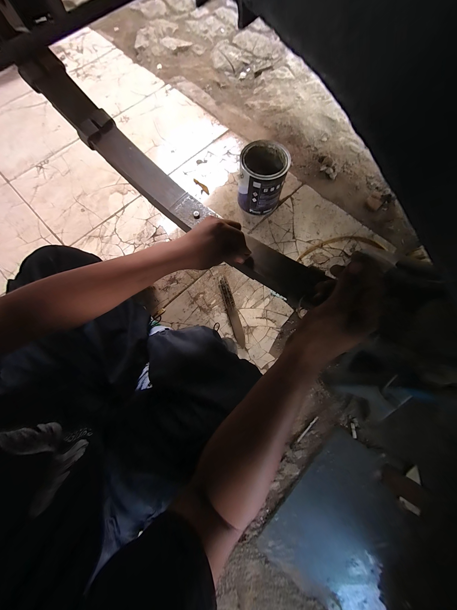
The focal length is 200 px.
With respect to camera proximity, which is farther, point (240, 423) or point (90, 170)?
point (90, 170)

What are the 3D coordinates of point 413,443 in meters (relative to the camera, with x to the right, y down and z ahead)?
(0.463, 0.348, 0.491)

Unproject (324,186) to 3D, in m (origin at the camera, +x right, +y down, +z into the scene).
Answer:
(0.348, -0.431, 0.711)

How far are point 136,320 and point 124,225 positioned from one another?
424 mm

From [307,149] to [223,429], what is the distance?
952 mm

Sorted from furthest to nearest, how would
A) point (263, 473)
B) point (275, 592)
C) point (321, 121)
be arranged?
point (321, 121) > point (275, 592) > point (263, 473)

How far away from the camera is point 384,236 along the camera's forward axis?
2.131 feet

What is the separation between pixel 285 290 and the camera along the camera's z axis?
1.175 ft

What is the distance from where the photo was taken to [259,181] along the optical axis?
564 mm

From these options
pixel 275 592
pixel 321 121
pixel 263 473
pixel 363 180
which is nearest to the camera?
pixel 263 473

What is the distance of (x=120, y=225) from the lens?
2.229 feet

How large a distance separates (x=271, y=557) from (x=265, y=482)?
0.37 meters

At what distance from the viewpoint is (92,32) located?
34.84 inches

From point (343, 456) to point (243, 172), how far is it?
2.665 ft

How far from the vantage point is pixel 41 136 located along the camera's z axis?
0.75 meters

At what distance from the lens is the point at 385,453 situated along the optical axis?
0.49 m

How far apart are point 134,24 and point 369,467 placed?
199.0 centimetres

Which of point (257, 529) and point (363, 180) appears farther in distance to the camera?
point (363, 180)

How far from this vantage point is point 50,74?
351mm

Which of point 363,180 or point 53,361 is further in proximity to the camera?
point 363,180

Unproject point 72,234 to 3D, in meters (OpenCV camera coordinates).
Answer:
(-0.530, -0.237, 0.665)

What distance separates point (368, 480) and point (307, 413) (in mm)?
195

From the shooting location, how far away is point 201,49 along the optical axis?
2.909 ft
